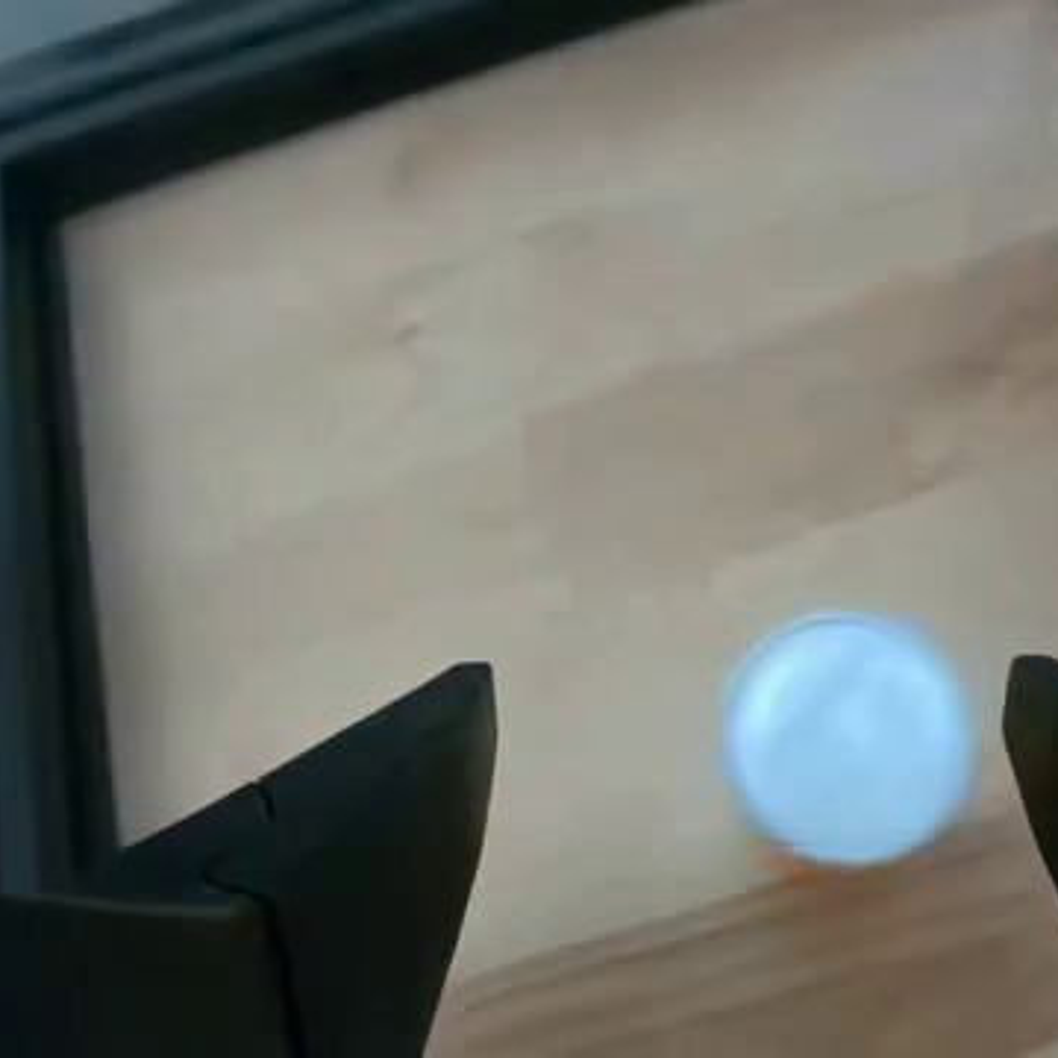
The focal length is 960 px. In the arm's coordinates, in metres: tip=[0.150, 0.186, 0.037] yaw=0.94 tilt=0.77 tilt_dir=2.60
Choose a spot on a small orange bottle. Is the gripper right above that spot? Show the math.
Small orange bottle: pixel (850, 739)
Going straight down, the gripper lands at: (750, 703)
Offset right in the picture ≈ 0.011 m
Offset up in the picture ≈ -0.006 m
Picture right, in the arm's axes = (cos(yaw), sin(yaw)) = (cos(0.94), sin(0.94)) = (0.590, 0.808)
Picture up, in the arm's axes = (-sin(yaw), cos(yaw)) = (-0.808, 0.590)
Move = offset right × picture right + offset up × picture up = 0.011 × (0.590, 0.808) + (-0.006) × (-0.808, 0.590) = (0.011, 0.005) m
Goal = tip + move = (0.150, 0.186) + (0.011, 0.005) = (0.161, 0.191) m
Length of the move = √(0.011² + 0.005²) = 0.012 m
Lined up (within 0.02 m)? 0.012 < 0.02, so yes
